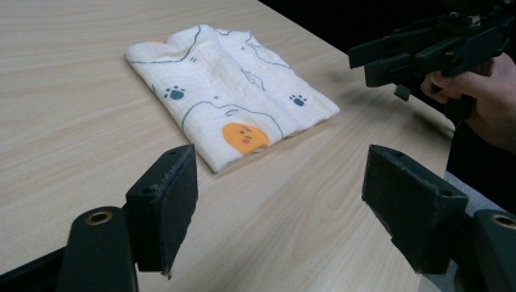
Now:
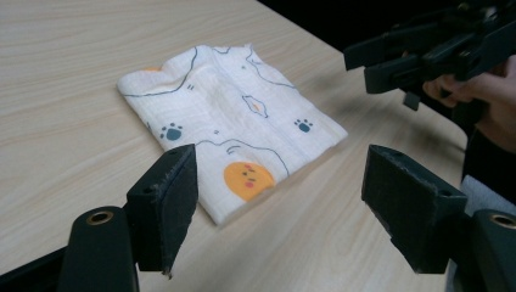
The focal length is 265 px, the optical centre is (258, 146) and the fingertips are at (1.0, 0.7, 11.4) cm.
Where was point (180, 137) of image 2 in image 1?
[182, 97]
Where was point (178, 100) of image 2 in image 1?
[181, 69]
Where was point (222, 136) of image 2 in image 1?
[221, 101]
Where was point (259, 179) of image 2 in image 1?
[255, 138]
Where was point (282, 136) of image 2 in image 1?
[278, 105]
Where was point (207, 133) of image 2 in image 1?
[208, 96]
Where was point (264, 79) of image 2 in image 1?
[262, 60]
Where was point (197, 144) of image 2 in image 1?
[199, 103]
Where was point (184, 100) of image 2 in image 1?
[187, 69]
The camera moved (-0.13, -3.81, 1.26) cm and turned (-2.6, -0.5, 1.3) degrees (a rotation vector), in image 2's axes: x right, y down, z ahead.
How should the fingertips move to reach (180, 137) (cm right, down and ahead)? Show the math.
In image 1: (182, 97)
Lens distortion: small
With the camera's turn undone = (182, 97) rotated by (2.6, 0.5, -1.3) degrees = (183, 86)
Shift in y = 86 - 137 = -51 px
Pixels from centre = 86 - 146 = -60 px
Depth = (focal length * move down - pixels from centre * move ahead) / shift = (265 * (-3.81) - (-60) * 1.26) / (-51) = (-1009.65 - (-75.6)) / (-51) = -934.05 / (-51) = 18.3 cm
Right of the camera = (x - centre x) * depth / focal length = (180 - 258) * 18.3 / 265 = -5.4 cm
Down from the camera = (y - centre y) * depth / focal length = (137 - 146) * 18.3 / 265 = -0.6 cm
From the fingertips = (right, down, depth) - fingertips = (-5.4, -0.6, 18.3) - (1.0, 0.7, 11.4) = (-6.4, -1.3, 6.9) cm
Would the fingertips close on that exact spot? no
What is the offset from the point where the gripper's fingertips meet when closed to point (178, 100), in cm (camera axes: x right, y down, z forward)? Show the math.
In image 1: (181, 69)
Lens distortion: small
With the camera's turn undone = (181, 69) rotated by (2.6, 0.5, -1.3) degrees = (181, 58)
Shift in y = 58 - 100 = -42 px
Pixels from centre = 58 - 146 = -88 px
Depth = (focal length * move down - pixels from centre * move ahead) / shift = (265 * (-3.81) - (-88) * 1.26) / (-42) = (-1009.65 - (-110.88)) / (-42) = -898.77 / (-42) = 21.4 cm
Right of the camera = (x - centre x) * depth / focal length = (178 - 258) * 21.4 / 265 = -6.5 cm
Down from the camera = (y - centre y) * depth / focal length = (100 - 146) * 21.4 / 265 = -3.7 cm
From the fingertips = (right, down, depth) - fingertips = (-6.5, -3.7, 21.4) - (1.0, 0.7, 11.4) = (-7.5, -4.4, 10.0) cm
Would the fingertips close on that exact spot? no
